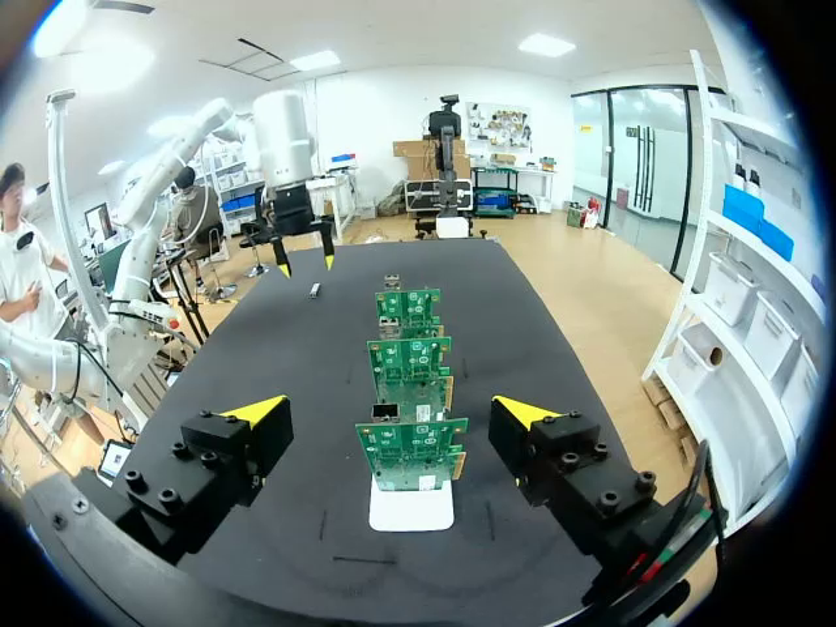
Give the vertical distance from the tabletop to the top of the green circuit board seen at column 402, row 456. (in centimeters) 13.8
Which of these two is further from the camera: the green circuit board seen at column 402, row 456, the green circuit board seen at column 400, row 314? green circuit board seen at column 400, row 314
